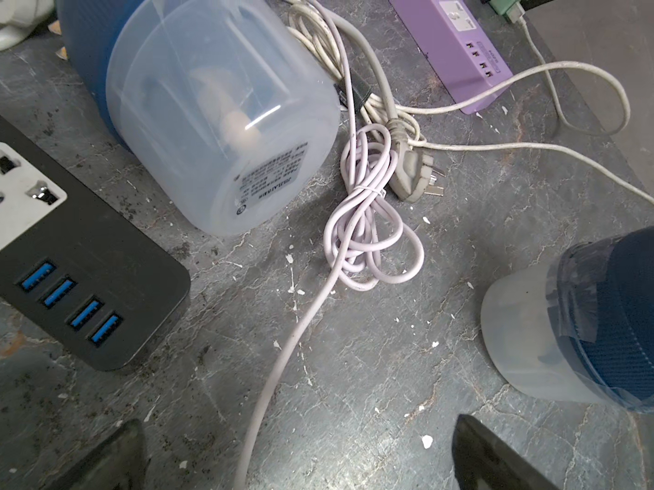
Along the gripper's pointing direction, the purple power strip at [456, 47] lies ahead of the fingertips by 0.278 m.
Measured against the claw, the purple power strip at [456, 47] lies right.
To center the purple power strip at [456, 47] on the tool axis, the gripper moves 0.145 m right and 0.127 m up.
